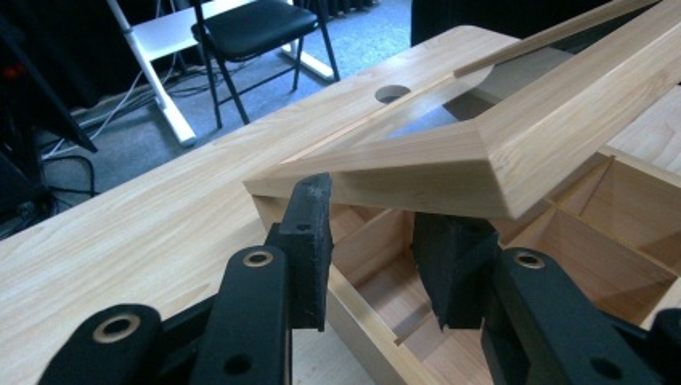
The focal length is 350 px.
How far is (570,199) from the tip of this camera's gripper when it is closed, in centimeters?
19.0

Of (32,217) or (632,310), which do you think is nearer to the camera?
(632,310)

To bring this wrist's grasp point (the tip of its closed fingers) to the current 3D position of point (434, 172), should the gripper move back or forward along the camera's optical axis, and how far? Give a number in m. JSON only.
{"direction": "back", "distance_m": 0.034}

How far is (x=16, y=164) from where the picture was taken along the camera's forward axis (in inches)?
47.63

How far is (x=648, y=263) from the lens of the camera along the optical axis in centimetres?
19.2

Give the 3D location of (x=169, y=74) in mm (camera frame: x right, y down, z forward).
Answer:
(-913, -634, 1851)

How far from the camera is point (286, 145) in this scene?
0.421m

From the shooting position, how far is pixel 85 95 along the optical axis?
5.618ft

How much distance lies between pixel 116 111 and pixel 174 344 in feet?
6.634

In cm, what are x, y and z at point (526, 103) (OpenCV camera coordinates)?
(4.6, -2.2, 8.5)

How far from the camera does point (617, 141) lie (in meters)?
0.361

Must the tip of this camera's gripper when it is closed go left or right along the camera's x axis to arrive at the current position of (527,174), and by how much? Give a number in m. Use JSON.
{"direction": "right", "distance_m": 0.029}

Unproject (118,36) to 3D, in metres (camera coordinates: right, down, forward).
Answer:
(-1.088, -0.769, 1.690)

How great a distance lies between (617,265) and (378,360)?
0.501ft

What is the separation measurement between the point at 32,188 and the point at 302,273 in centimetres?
158.8

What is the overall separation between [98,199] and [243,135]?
17.7cm

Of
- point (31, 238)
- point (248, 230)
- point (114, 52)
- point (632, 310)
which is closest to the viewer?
point (632, 310)

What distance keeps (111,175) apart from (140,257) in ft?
4.312

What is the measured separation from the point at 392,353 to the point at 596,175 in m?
0.194

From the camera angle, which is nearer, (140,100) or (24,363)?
(24,363)

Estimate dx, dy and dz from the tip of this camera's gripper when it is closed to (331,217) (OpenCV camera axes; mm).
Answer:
(-18, 15, 205)

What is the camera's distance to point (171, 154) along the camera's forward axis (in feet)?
4.774

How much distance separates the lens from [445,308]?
0.082m

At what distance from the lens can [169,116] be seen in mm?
1596

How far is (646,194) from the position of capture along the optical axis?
0.784 ft

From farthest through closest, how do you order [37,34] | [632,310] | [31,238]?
[37,34], [31,238], [632,310]
